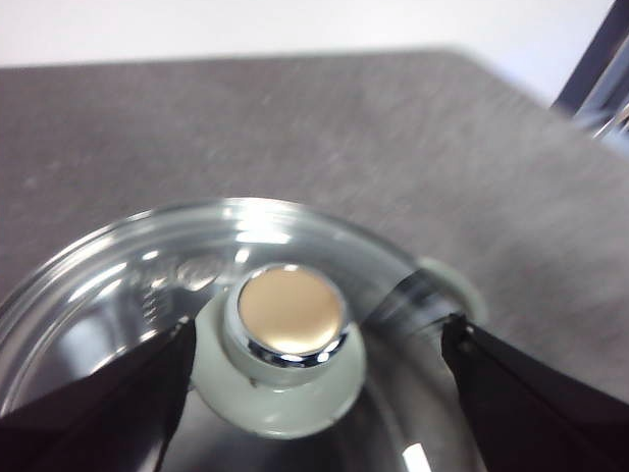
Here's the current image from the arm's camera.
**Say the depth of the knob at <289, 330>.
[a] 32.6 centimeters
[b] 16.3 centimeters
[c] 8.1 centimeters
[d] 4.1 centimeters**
b

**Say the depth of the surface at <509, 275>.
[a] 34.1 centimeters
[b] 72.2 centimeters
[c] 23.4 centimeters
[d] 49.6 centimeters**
d

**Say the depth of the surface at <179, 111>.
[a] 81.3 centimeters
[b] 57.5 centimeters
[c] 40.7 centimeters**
b

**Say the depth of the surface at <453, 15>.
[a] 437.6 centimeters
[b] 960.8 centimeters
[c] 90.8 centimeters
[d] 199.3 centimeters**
c

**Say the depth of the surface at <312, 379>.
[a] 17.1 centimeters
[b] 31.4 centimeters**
a

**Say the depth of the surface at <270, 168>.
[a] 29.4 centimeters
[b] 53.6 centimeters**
b

